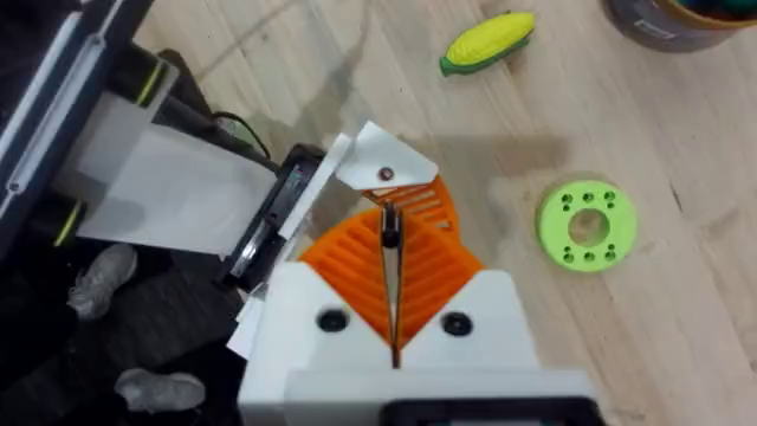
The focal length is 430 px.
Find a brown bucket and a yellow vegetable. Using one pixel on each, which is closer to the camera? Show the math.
Brown bucket: pixel (668, 21), depth ~ 33.0 cm
Yellow vegetable: pixel (487, 43), depth ~ 38.4 cm
Compare the depths: 33.0 < 38.4
Closer: brown bucket
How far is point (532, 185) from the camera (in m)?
0.43
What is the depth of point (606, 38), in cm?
40.3
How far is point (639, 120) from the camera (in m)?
0.41
